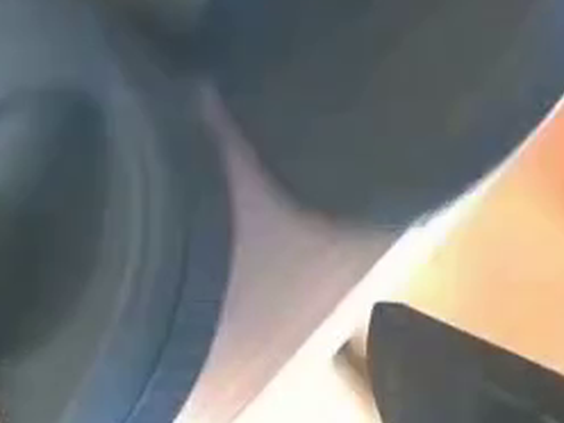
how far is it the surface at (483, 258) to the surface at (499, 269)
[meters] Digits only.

0.008

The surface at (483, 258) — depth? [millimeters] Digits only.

311

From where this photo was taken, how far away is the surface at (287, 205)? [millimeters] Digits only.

167

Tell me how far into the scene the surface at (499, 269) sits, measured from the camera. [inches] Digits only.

12.1

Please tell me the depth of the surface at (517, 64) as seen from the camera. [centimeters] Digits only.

13.8

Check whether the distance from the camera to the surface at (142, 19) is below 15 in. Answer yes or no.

Yes

